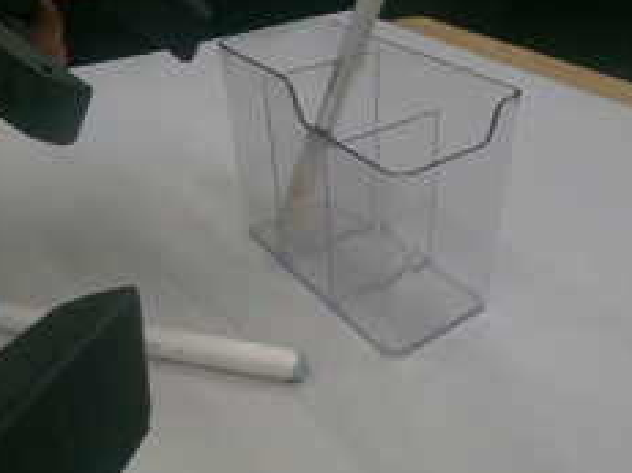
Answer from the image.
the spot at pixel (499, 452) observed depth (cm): 20.5
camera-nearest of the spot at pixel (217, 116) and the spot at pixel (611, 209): spot at pixel (611, 209)
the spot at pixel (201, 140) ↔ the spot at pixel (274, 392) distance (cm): 24.4
